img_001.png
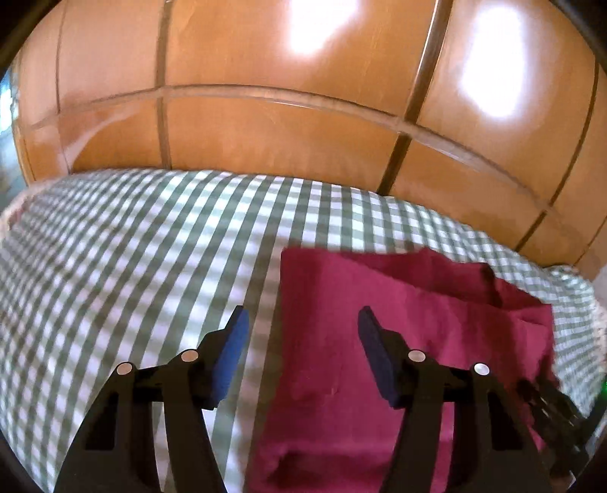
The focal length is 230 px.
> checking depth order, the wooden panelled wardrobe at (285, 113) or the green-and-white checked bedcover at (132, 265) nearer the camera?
Should be the green-and-white checked bedcover.
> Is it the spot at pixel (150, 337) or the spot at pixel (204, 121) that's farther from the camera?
The spot at pixel (204, 121) is deeper.
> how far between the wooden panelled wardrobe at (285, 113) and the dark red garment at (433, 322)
It's about 307 millimetres.
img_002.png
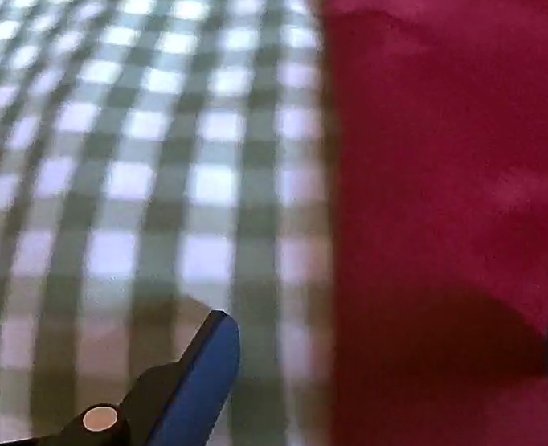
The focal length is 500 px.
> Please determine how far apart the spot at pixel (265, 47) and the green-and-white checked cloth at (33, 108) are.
About 108 millimetres.
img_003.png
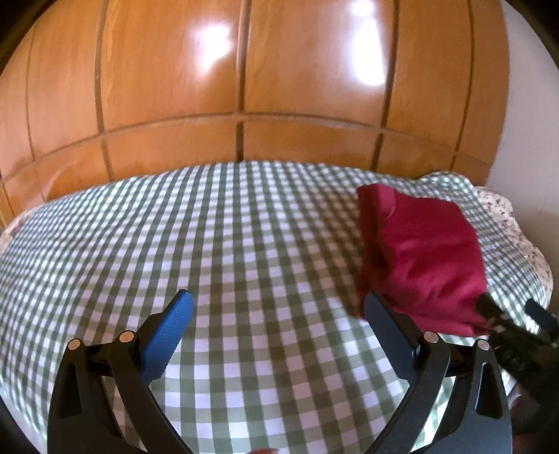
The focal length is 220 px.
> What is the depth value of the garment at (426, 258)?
It's about 196 millimetres away.
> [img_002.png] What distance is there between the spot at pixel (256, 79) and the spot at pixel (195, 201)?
I'd say 64 millimetres.
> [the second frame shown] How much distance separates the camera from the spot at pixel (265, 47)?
Estimated at 209 millimetres.
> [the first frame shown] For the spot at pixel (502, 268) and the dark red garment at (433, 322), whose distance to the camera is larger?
I'd go with the spot at pixel (502, 268).
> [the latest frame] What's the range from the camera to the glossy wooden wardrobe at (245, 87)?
Its depth is about 403 millimetres.
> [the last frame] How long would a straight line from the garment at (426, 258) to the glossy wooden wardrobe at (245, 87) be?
My estimate is 479 millimetres.
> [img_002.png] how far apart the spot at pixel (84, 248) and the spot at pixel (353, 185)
Roughly 90 millimetres.
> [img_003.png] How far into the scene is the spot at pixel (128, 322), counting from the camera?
It's roughly 195 millimetres from the lens.
